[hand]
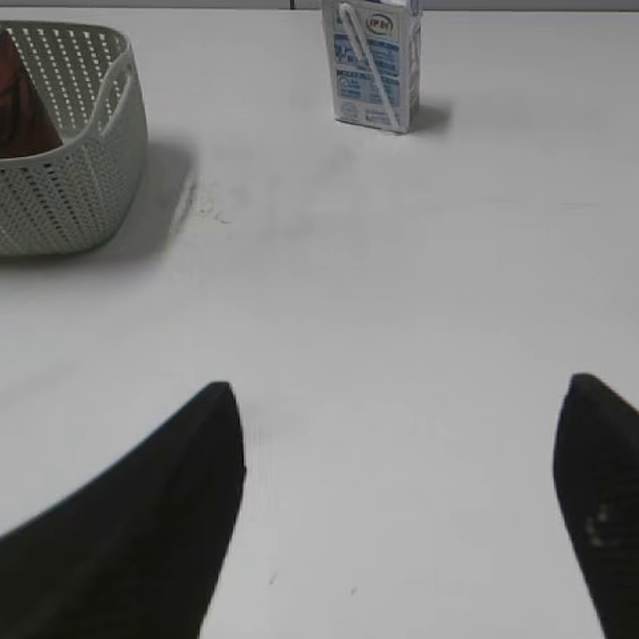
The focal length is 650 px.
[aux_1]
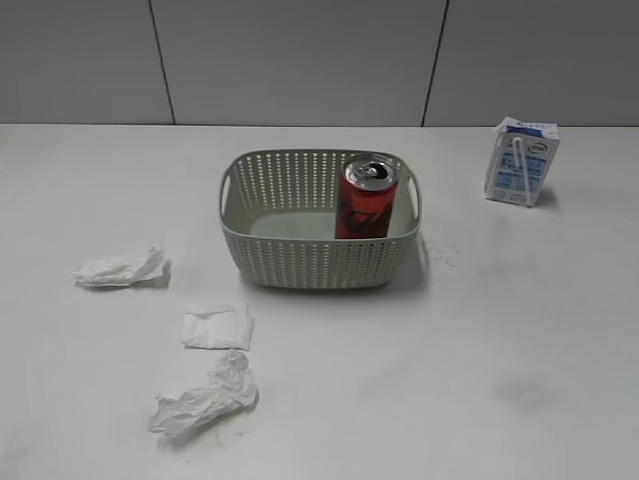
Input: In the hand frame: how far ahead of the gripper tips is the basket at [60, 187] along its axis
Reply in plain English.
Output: Depth-wise, along the approach, the basket at [60, 187] lies in front of the fingers by 29cm.
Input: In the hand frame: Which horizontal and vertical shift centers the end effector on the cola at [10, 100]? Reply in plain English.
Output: To line the gripper up with the cola at [10, 100], it should move 22cm to the left and 2cm up.
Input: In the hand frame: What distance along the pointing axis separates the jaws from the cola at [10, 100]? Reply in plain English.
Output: For the fingertips to be even with the cola at [10, 100], the arm must advance 30cm.
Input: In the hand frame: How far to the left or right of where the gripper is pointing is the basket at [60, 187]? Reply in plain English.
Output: The horizontal offset in the image from the tool tip to the basket at [60, 187] is 20cm to the left.
